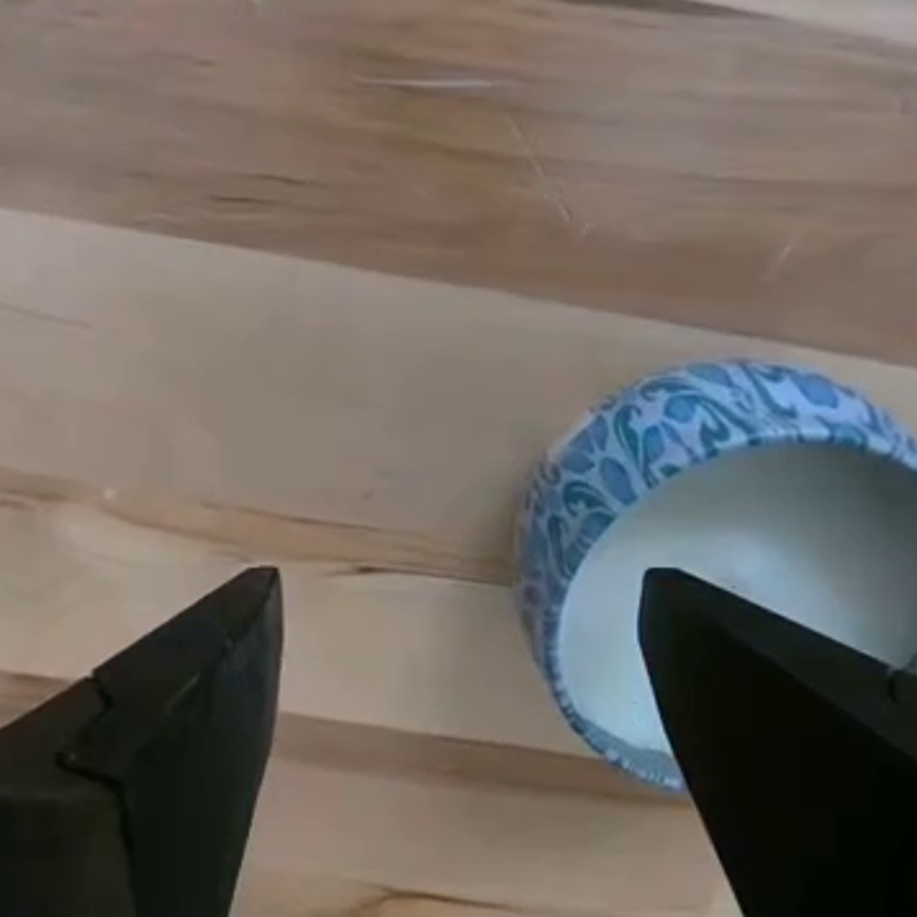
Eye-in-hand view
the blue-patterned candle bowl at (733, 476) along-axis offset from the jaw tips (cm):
0.9
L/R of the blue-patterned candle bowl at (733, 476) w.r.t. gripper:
right
